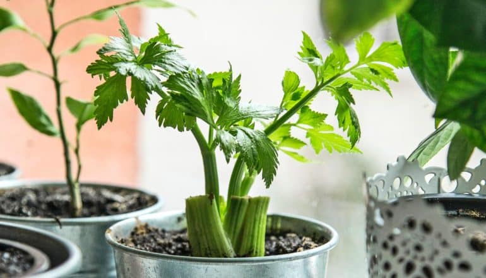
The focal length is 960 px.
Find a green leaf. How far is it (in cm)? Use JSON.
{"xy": [423, 55], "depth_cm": 47.8}
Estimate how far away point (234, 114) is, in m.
0.54
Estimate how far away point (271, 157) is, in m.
0.53
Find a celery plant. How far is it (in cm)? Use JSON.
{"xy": [238, 122], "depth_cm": 57.4}
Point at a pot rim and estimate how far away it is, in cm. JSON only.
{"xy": [224, 259], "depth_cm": 52.6}
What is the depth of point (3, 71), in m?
0.66
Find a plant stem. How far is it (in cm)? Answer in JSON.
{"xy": [269, 131], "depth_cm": 56.5}
